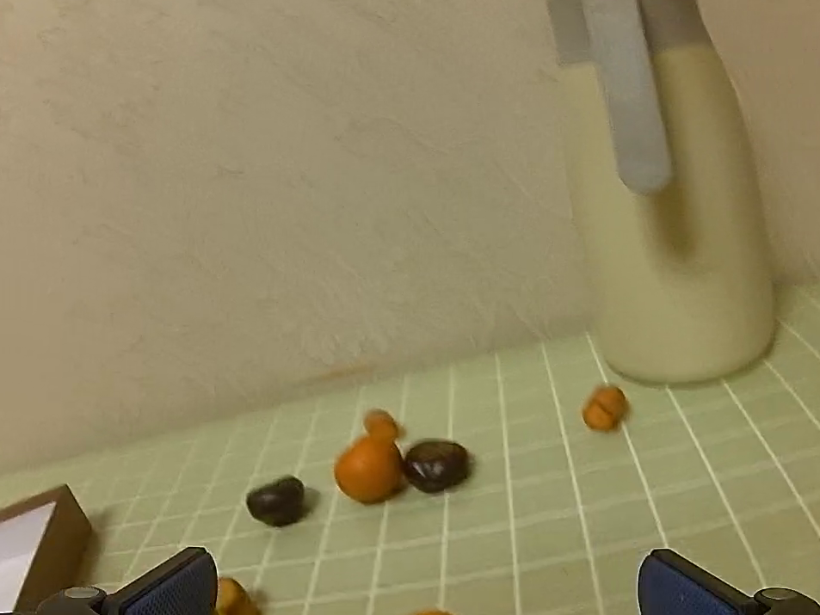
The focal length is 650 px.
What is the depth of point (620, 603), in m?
0.268
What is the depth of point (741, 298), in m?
0.362
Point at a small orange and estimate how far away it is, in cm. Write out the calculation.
Pixel: (370, 466)
Edge pixels: (334, 470), (402, 470)
Size in the image = 402 − 334 = 68 px
Actual size ≈ 4.0 cm
Depth = focal length × actual size / size in the image = 650 × 4.0 / 68 = 38.2 cm
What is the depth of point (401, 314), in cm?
52.8
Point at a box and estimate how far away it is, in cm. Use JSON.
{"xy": [7, 559], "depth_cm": 44.2}
